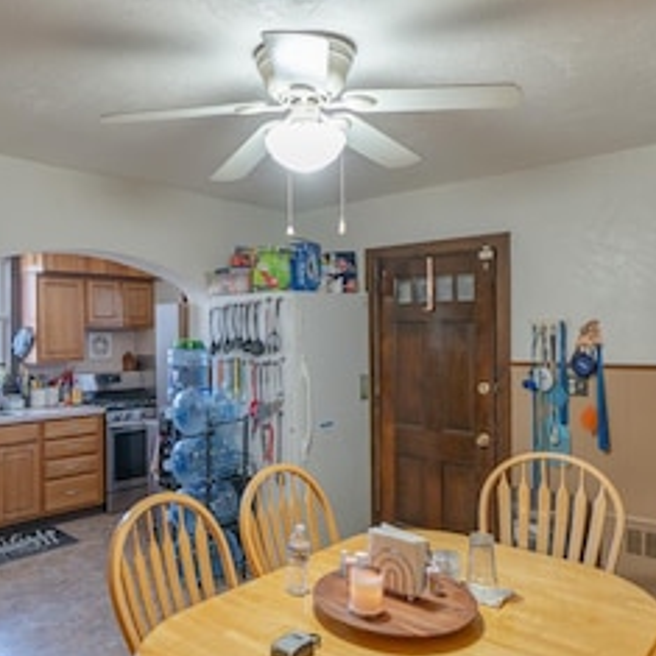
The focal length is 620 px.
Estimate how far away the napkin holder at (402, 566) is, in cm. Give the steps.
Endpoints: (398, 527), (398, 596)
Actual size ~ 18.8 cm
Apparent size = 596 - 527 = 69 px
Distance from the camera = focal length * actual size / apparent size = 620 * 18.8 / 69 = 168.9 cm
